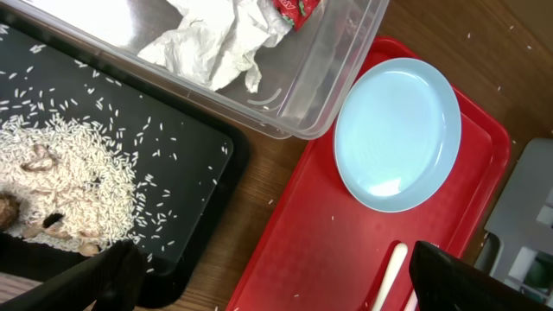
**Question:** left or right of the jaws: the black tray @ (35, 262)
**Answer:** left

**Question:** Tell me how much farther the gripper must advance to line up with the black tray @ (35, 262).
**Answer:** 11.2cm

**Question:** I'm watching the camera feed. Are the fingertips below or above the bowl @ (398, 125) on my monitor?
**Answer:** below

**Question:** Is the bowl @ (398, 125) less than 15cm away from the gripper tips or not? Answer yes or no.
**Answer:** no

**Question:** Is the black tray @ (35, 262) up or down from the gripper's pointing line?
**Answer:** down

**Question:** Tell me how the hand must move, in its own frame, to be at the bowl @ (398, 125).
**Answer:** right: 15.4cm, down: 4.8cm and forward: 26.4cm

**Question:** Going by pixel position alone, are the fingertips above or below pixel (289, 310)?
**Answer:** above

